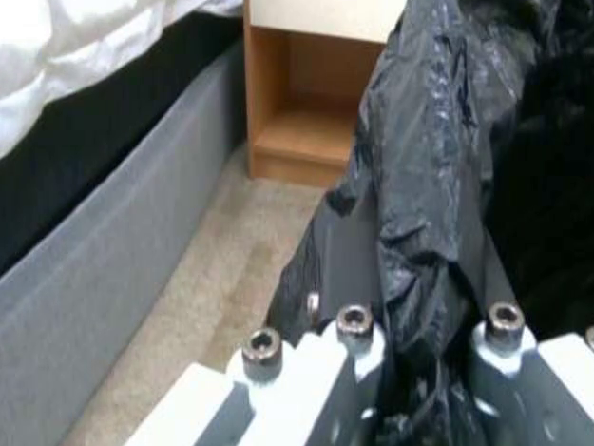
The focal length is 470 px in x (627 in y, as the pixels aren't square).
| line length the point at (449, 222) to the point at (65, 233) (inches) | 25.0 |
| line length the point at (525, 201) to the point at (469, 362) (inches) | 4.7 |
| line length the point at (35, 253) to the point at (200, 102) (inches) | 17.0 |
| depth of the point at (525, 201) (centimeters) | 19.1 |
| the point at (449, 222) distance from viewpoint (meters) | 0.098 |
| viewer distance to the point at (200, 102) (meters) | 0.962 |
